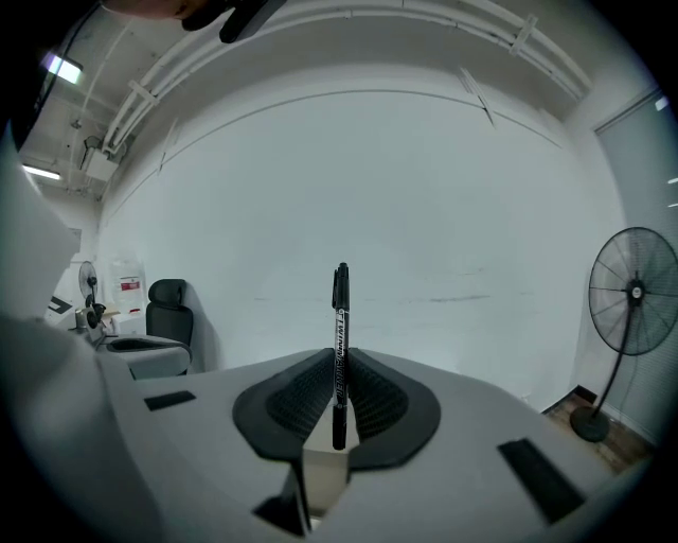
Calculate the distance from the point at 311,223 to the black marker pen located at 341,318. Give it in m.
Answer:
0.599m
What is the depth value of the point at 408,180? Give it in m.
Answer:
0.600m
Has the point at 209,208 got more than 0.4m of space between it and the camera? Return a boolean.
Answer:
true
Give the depth of the black marker pen located at 341,318 relative to the camera. Give it in m.
Answer:
0.119m
How far is it from the point at 408,180 over to the point at 319,142? Give it in m.
Answer:
0.468m
Range to the point at 422,315? Give it in m.
Answer:
0.585m
